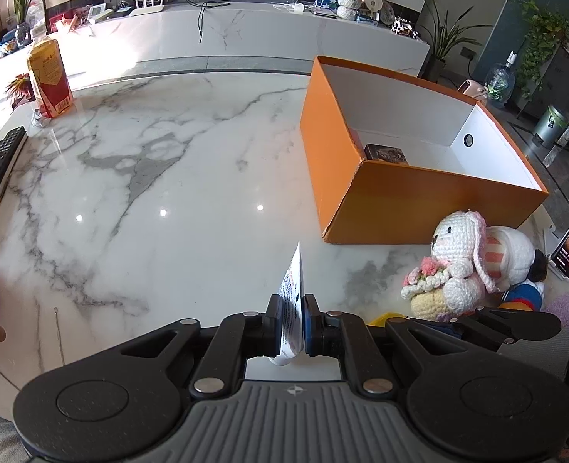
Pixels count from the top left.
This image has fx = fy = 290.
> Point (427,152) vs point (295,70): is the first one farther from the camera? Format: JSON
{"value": false}
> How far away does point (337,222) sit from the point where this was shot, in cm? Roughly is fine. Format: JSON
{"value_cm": 27}
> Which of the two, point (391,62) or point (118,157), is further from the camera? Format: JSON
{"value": "point (391,62)"}
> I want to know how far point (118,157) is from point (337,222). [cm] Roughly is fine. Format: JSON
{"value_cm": 29}
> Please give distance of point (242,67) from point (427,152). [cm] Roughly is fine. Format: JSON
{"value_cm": 128}
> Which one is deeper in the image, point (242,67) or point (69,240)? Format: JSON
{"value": "point (242,67)"}
